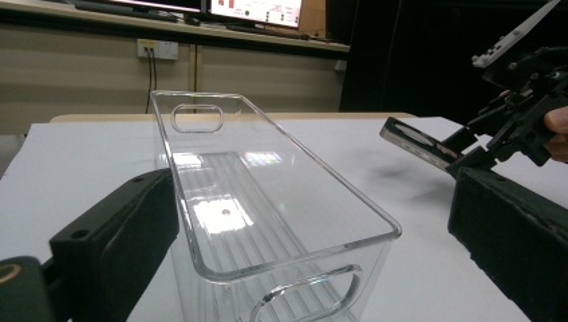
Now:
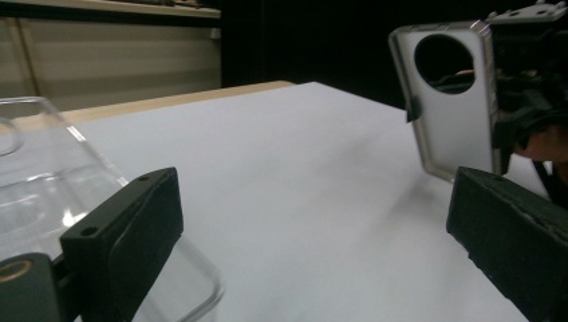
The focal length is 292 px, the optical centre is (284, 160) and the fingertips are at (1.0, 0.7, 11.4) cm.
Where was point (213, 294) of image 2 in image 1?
[394, 229]
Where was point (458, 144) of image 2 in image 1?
out of view
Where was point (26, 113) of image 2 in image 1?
[230, 105]
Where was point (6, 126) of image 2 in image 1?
[215, 112]
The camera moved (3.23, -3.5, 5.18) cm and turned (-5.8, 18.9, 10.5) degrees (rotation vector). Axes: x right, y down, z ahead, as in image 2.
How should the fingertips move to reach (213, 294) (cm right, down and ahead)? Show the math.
In image 1: (394, 229)
Lens distortion: small
Without the rotation = (394, 229) rotated by (5.8, -18.9, -10.5) degrees = (300, 184)
Disparity in y = 184 − 294 = -110 px
Pixels from centre = 184 − 160 = 24 px
Depth = (focal length × move down − pixels from centre × move ahead) ÷ disparity = (292 × (-3.5) − 24 × 5.18) ÷ (-110) = (-1022 − 124.32) ÷ (-110) = -1146.32 ÷ (-110) = 10.4 cm
Right of the camera = (x − centre x) × depth ÷ focal length = (213 − 284) × 10.4 ÷ 292 = -2.5 cm
Down from the camera = (y − centre y) × depth ÷ focal length = (294 − 160) × 10.4 ÷ 292 = 4.8 cm
Offset = (right, down, depth) − fingertips = (-2.5, 4.8, 10.4) − (1.0, 0.7, 11.4) = (-3.5, 4.1, -1.0) cm
Between the fingers? no
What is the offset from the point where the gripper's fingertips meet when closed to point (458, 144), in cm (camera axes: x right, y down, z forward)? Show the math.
In image 1: out of view, so can't triangulate
Depth ≈ 25.9 cm
Right of the camera ≈ 15.6 cm
Down from the camera ≈ -1.5 cm
Offset = (right, down, depth) − fingertips = (15.6, -1.5, 25.9) − (1.0, 0.7, 11.4) = (14.6, -2.2, 14.5) cm
Between the fingers? no
